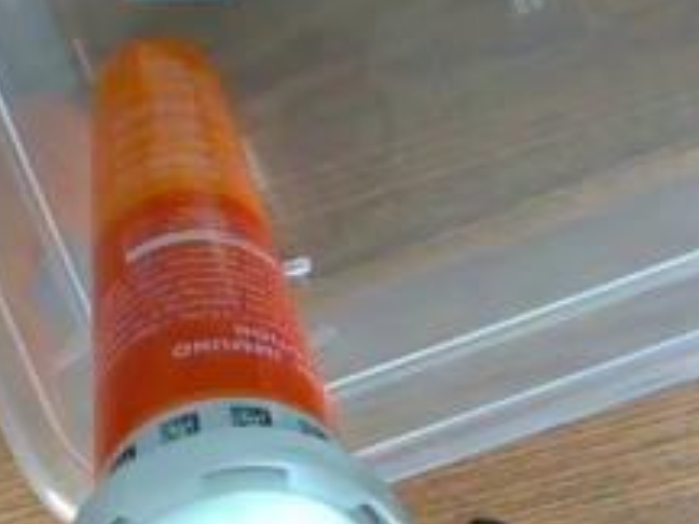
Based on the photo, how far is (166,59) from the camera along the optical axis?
0.204 meters

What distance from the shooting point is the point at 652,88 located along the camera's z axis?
0.229 m

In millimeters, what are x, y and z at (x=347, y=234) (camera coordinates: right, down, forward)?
(-1, -6, 230)

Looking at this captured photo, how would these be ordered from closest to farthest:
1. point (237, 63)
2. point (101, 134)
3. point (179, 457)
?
point (179, 457), point (101, 134), point (237, 63)

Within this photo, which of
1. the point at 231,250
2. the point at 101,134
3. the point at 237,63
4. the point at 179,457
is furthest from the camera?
the point at 237,63

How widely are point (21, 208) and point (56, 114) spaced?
7.8 centimetres

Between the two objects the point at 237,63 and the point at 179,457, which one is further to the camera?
the point at 237,63

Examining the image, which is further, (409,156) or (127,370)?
(409,156)

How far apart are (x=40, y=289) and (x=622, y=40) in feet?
0.453

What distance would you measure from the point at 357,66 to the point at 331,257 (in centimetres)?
4.1

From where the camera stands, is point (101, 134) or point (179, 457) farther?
point (101, 134)

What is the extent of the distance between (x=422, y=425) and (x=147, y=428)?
0.045 meters

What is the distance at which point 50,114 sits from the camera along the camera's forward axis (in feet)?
0.726

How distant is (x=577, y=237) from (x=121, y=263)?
12.4cm

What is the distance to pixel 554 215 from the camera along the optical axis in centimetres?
23.2

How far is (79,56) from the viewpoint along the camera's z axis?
0.726 feet

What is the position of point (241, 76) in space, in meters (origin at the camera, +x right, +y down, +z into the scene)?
(-0.024, -0.040, 0.224)

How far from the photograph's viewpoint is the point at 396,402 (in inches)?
5.66

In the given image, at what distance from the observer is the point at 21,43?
0.220 m

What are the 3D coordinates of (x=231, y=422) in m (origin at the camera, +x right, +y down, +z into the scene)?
(-0.012, 0.015, 0.102)

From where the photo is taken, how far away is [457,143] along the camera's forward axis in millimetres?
228

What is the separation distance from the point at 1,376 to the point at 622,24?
0.499 feet

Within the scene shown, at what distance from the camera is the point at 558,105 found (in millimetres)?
228
